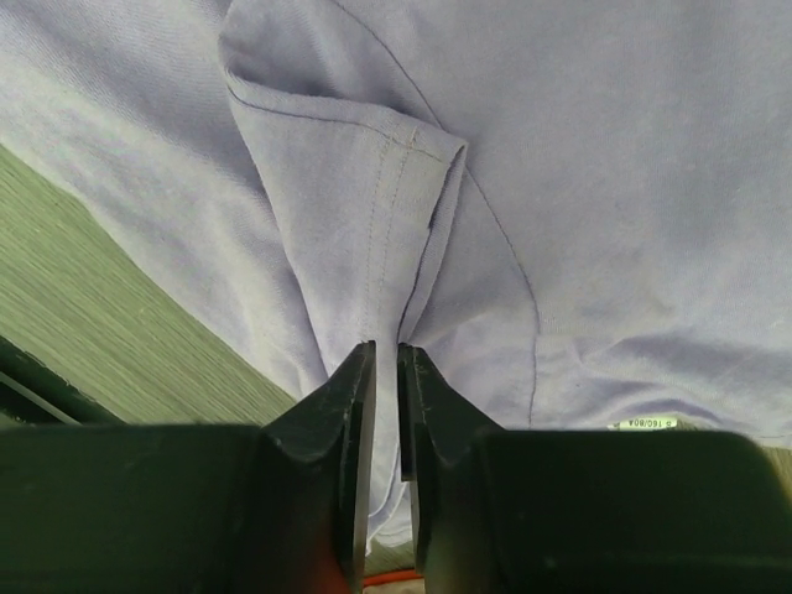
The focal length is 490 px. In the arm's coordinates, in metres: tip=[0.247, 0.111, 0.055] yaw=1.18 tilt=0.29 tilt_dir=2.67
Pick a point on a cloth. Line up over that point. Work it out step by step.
Cloth: at (535, 191)
Going straight down, the gripper lands at: (388, 313)
Offset right in the image ≈ 0.047 m
Offset up in the image ≈ 0.040 m
Image right, in the arm's axes = (cos(yaw), sin(yaw)) = (cos(1.18), sin(1.18)) = (0.381, 0.925)
Image up, in the arm's axes = (-sin(yaw), cos(yaw)) = (-0.925, 0.381)
Move = offset right * image right + offset up * image up = 0.047 * (0.381, 0.925) + 0.040 * (-0.925, 0.381) = (-0.019, 0.059) m
Goal = tip + move = (0.247, 0.111) + (-0.019, 0.059) = (0.228, 0.170) m
Length of the move = sqrt((-0.019)^2 + 0.059^2) = 0.062 m
Lined up before moving (within 0.02 m)? 0.062 >= 0.02, so no
